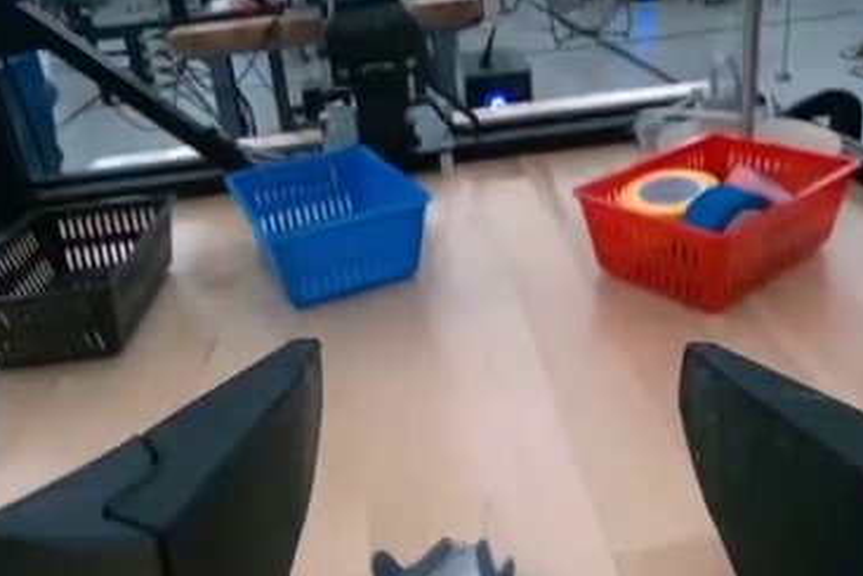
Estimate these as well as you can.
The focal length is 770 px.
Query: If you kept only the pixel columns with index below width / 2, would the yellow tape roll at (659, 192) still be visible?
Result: No
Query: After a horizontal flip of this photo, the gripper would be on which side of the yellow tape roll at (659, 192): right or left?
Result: Right
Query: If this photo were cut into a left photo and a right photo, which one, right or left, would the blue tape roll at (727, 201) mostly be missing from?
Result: Left
